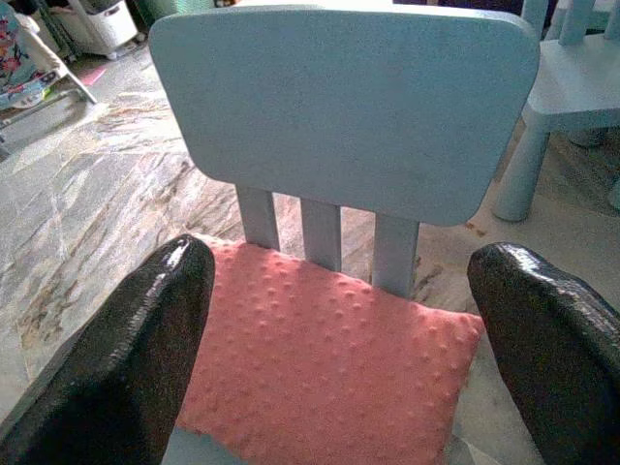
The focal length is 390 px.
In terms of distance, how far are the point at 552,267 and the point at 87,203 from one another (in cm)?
143.0

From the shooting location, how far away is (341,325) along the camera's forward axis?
0.423 m

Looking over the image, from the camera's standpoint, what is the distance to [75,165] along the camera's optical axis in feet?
4.744

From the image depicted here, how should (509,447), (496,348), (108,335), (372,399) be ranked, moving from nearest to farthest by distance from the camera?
(108,335), (496,348), (372,399), (509,447)

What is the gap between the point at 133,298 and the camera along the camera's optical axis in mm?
69

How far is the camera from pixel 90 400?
2.17 inches

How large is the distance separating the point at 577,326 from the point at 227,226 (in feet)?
3.524

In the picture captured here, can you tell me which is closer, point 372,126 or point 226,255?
point 372,126

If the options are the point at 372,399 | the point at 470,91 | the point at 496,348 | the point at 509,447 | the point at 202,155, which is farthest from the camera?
the point at 509,447

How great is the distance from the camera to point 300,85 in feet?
1.197

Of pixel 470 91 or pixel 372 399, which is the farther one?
pixel 372 399

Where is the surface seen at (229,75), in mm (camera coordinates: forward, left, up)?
(391, 82, 149)

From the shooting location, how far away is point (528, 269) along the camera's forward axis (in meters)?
0.081

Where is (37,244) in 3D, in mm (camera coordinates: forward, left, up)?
(1188, 829, -58)

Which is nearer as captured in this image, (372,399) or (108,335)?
(108,335)

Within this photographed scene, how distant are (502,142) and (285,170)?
0.216 m

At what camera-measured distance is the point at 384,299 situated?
443 millimetres

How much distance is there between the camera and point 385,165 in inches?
14.87

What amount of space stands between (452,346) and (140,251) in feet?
3.060

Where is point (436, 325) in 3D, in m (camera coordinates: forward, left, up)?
(0.411, -0.130, -0.104)

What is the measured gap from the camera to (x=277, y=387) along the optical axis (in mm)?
395

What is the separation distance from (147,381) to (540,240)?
1.004 m

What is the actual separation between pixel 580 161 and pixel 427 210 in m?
0.895
